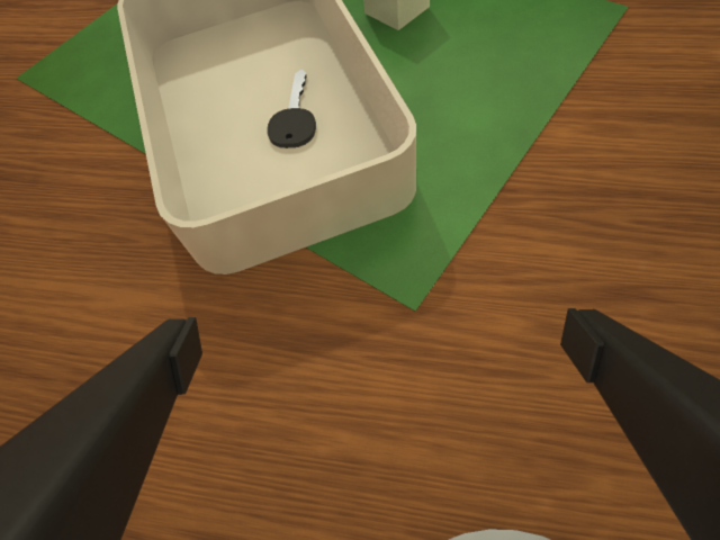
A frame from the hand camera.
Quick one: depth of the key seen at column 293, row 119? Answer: 26.2 cm
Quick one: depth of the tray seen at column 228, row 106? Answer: 27.8 cm
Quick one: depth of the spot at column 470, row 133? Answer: 25.4 cm
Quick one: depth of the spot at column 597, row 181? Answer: 23.2 cm
